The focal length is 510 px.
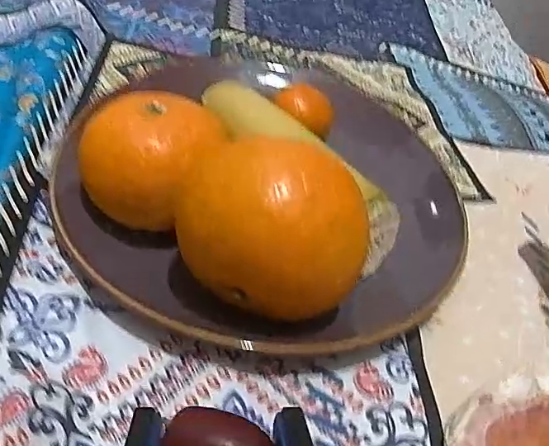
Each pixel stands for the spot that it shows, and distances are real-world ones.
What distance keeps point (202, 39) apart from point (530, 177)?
25.2 cm

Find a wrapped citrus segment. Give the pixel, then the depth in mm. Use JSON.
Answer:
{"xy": [543, 436], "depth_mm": 170}

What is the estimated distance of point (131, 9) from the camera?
353 mm

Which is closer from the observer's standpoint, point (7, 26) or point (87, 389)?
point (87, 389)

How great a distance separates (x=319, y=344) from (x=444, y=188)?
0.409 feet

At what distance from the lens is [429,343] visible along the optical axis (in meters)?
0.205

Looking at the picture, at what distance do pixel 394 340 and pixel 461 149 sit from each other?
178 millimetres

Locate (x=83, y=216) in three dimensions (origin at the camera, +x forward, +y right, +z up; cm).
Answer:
(19.5, -7.6, 0.4)

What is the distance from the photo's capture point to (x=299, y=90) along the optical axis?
261 millimetres

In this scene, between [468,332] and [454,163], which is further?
[454,163]

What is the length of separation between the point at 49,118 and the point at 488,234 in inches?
9.20

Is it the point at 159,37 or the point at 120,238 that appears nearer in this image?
the point at 120,238

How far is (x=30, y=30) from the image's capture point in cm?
27.0

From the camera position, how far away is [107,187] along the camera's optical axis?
186 millimetres

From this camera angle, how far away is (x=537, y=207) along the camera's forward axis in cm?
29.3

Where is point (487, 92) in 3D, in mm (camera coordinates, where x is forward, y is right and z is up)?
(414, 189, 120)

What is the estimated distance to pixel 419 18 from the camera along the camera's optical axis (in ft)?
1.575

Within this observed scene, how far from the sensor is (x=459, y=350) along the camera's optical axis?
205 mm

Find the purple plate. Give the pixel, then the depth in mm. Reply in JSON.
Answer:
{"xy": [428, 225], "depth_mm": 239}
